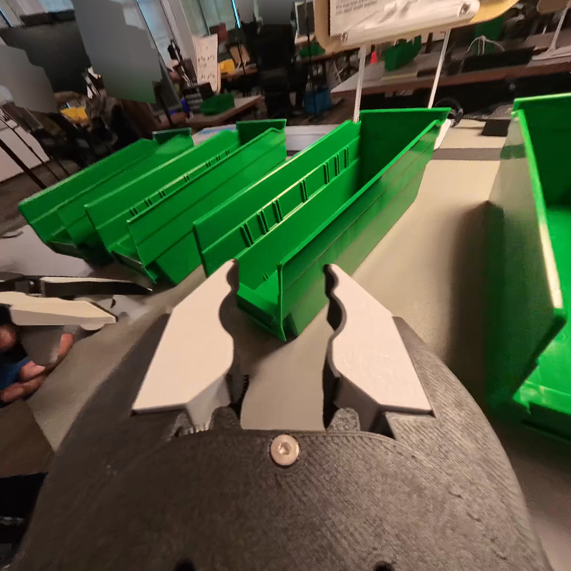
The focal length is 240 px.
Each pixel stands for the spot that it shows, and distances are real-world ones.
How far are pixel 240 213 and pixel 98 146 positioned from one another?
11.960 feet

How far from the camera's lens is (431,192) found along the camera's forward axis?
1.103ft

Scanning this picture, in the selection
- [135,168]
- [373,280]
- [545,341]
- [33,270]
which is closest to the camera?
[545,341]

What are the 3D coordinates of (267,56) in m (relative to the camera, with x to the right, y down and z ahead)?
(-0.244, -3.047, 3.190)

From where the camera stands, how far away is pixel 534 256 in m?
0.122

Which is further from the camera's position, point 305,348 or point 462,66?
point 462,66

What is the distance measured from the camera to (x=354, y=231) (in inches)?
8.25

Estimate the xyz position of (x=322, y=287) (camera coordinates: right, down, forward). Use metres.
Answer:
(0.033, 0.001, 0.214)

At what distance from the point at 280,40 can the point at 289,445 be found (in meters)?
4.300

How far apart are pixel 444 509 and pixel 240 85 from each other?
17.893ft

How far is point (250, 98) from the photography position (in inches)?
97.78

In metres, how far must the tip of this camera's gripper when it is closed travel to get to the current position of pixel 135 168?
0.357

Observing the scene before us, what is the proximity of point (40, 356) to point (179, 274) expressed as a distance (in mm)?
145

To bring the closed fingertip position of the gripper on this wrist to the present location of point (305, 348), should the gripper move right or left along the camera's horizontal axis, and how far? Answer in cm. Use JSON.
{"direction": "right", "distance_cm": 2.0}

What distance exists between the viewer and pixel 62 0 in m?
4.324

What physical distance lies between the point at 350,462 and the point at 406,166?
26.5 centimetres

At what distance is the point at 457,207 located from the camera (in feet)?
0.995

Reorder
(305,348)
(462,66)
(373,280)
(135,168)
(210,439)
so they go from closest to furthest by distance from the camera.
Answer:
1. (210,439)
2. (305,348)
3. (373,280)
4. (135,168)
5. (462,66)

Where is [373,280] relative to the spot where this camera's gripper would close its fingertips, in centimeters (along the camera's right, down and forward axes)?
(9.4, 1.0, 9.9)

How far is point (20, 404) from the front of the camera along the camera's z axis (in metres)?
1.145

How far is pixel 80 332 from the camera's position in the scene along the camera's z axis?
0.945ft

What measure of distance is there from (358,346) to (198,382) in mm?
51

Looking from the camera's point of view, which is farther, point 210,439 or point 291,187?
point 291,187

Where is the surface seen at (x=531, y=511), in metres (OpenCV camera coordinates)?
(0.130, 0.119, 0.127)

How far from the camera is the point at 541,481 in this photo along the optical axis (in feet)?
0.436

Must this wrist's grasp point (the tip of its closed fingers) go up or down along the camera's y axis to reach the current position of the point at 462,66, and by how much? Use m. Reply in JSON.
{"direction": "up", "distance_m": 1.064}

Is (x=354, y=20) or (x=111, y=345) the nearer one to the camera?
(x=111, y=345)
